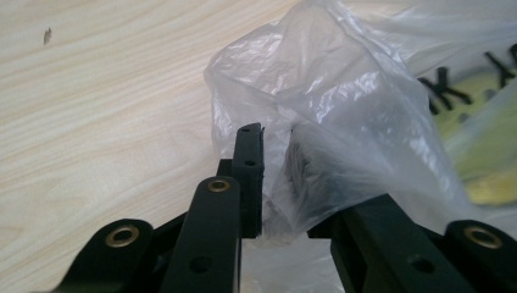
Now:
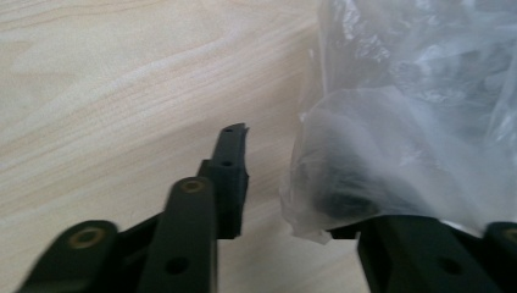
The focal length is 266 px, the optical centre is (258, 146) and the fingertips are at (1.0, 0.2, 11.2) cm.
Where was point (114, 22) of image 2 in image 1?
[116, 159]
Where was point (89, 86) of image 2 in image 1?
[96, 204]
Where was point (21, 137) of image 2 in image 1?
[46, 246]
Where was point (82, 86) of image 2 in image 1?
[92, 204]
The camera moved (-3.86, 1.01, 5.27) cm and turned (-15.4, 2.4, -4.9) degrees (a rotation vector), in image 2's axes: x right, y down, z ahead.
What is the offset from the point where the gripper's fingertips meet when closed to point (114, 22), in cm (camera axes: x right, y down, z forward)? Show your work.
In image 1: (116, 159)
Lens distortion: small
Corrected for the turn = (116, 159) rotated by (15.4, -2.4, 4.9) degrees = (99, 72)
Parallax in y = 72 - 22 = 50 px
Pixels from centre = 72 - 146 = -74 px
Depth = (focal length * move down - pixels from centre * move ahead) / parallax = (266 * 1.01 - (-74) * 5.27) / 50 = (268.66 - (-389.98)) / 50 = 658.64 / 50 = 13.2 cm
Right of the camera ~ -7.3 cm
Down from the camera ~ -6.2 cm
Offset = (right, down, depth) - fingertips = (-7.3, -6.2, 13.2) - (1.0, 0.2, 11.2) = (-8.3, -6.4, 2.0) cm
Between the fingers? no
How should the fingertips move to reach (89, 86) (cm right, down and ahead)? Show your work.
In image 1: (96, 204)
Lens distortion: small
Corrected for the turn = (96, 204) rotated by (15.4, -2.4, 4.9) degrees = (82, 118)
Parallax in y = 118 - 86 = 32 px
Pixels from centre = 118 - 146 = -28 px
Depth = (focal length * move down - pixels from centre * move ahead) / parallax = (266 * 1.01 - (-28) * 5.27) / 32 = (268.66 - (-147.56)) / 32 = 416.22 / 32 = 13.0 cm
Right of the camera ~ -8.4 cm
Down from the camera ~ -3.0 cm
Offset = (right, down, depth) - fingertips = (-8.4, -3.0, 13.0) - (1.0, 0.2, 11.2) = (-9.4, -3.2, 1.8) cm
Between the fingers? no
